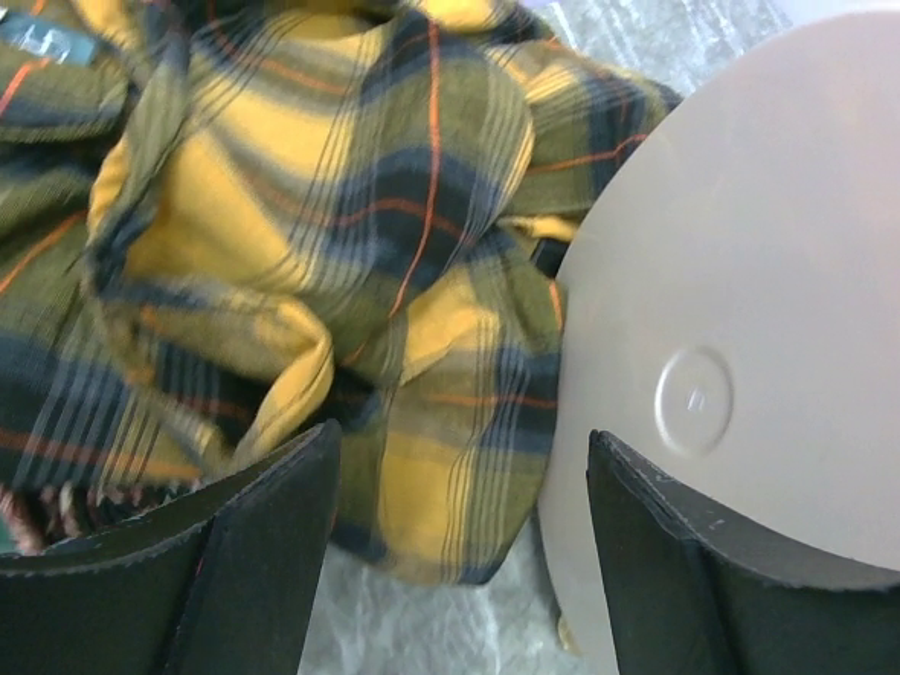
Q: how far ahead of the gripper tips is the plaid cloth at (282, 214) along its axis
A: Around 74 mm to go.
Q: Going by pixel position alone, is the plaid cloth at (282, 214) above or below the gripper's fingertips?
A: In the camera image, the plaid cloth at (282, 214) is above the gripper's fingertips.
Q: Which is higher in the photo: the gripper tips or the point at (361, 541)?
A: The gripper tips are higher in the photo.
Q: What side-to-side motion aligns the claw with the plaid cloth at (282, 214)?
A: Should be 59 mm left.
